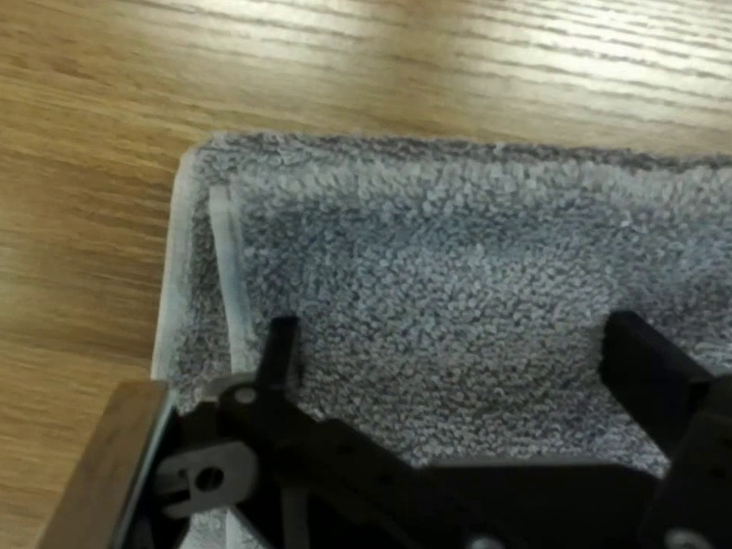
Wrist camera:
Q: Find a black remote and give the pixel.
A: I can't find the black remote in this picture.
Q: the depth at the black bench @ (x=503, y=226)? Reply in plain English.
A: I don't see a black bench.
Q: How far off is the spot at (x=414, y=221) from whoever took this picture? Reply in plain English.
A: The distance between the lens and the spot at (x=414, y=221) is 151 mm.
Q: Give a pixel on the towel, and its distance along the optical axis in millimeters.
A: (x=467, y=251), 154 mm
